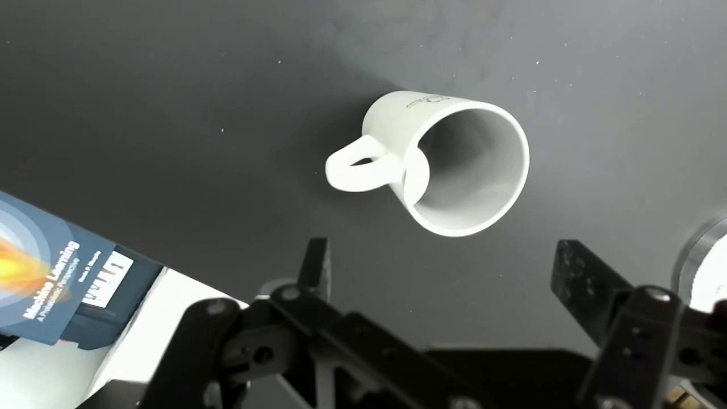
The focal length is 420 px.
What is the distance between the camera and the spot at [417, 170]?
9.9 in
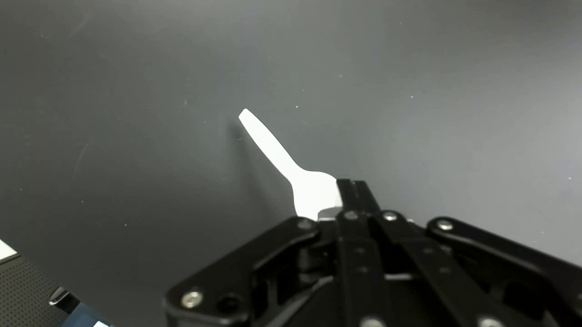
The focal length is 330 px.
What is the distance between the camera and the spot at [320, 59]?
12.3 in
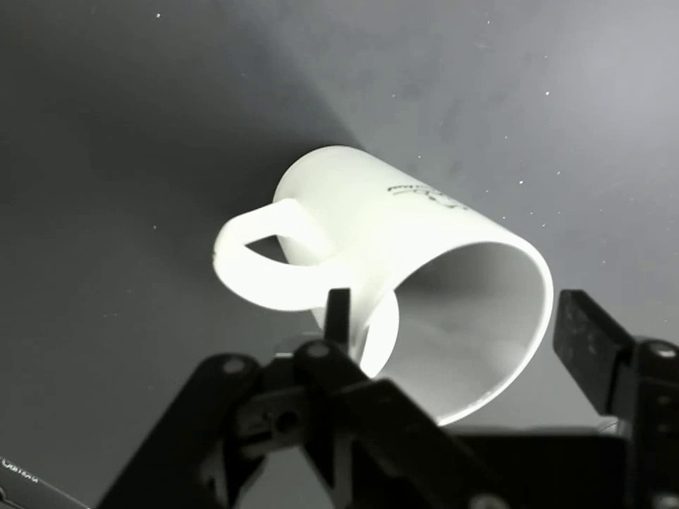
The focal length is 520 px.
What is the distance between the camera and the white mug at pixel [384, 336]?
6.4 in
